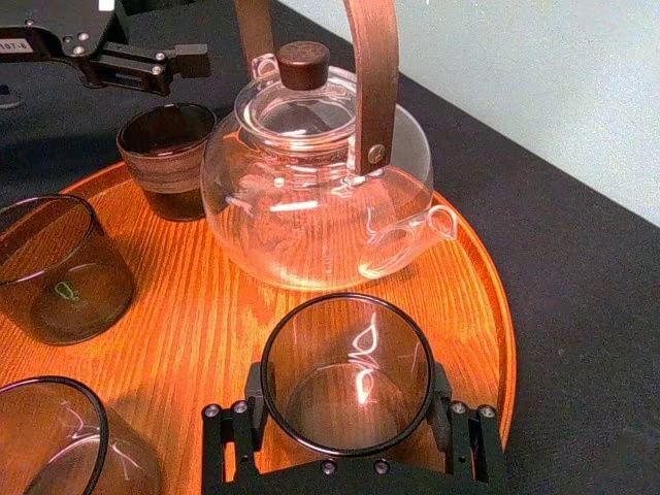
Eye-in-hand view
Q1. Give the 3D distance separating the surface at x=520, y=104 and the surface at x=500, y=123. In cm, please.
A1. 2.8

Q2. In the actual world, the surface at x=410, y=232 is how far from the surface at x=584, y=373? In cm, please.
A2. 12.2

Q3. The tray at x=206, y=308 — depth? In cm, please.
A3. 25.2

